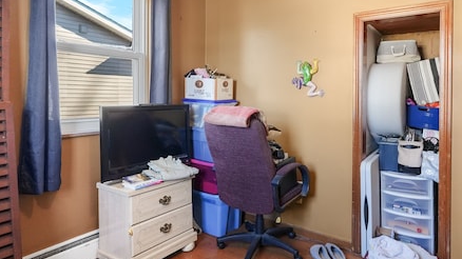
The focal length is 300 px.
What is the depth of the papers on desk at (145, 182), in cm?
211.3
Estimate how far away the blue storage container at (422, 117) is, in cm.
232.0
